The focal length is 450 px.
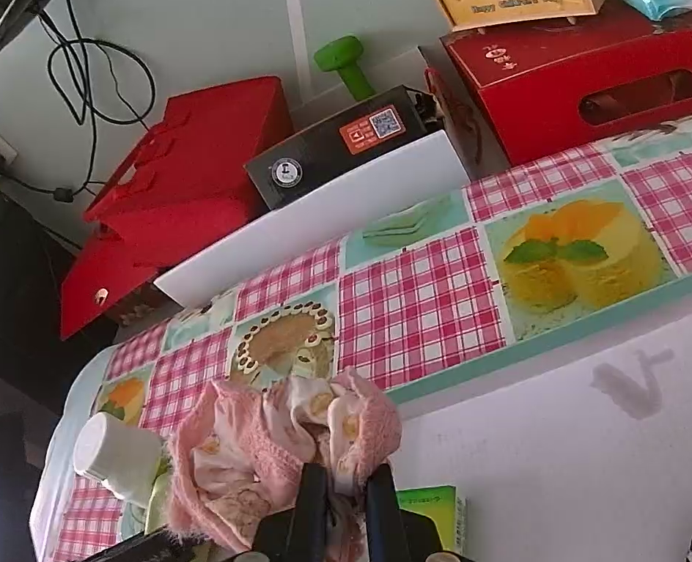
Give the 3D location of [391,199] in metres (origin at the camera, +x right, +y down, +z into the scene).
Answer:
(0.044, -0.081, 0.441)

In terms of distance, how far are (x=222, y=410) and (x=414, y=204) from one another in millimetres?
345

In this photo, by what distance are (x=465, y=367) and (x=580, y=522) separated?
101mm

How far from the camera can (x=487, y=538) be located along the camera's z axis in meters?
0.185

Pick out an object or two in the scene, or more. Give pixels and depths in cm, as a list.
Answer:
- white tray (587, 487): 17.5 cm
- black box (331, 150): 42.9 cm

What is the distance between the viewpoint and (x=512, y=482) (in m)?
0.198

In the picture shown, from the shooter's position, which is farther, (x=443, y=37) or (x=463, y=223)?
(x=443, y=37)

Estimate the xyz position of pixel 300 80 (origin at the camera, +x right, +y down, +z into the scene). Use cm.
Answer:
(-6.9, -31.9, 66.2)

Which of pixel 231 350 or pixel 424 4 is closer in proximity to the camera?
pixel 231 350

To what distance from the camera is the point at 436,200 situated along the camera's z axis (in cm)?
38.5

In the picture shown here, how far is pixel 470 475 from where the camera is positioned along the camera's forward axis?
0.697 ft

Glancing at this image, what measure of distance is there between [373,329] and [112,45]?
65.8 cm

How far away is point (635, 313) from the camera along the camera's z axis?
0.660 ft

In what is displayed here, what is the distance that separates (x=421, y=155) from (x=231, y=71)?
412mm

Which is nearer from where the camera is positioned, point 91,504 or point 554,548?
point 554,548

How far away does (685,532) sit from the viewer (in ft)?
0.435

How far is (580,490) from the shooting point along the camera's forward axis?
17.6cm

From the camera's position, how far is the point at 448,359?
0.273 metres
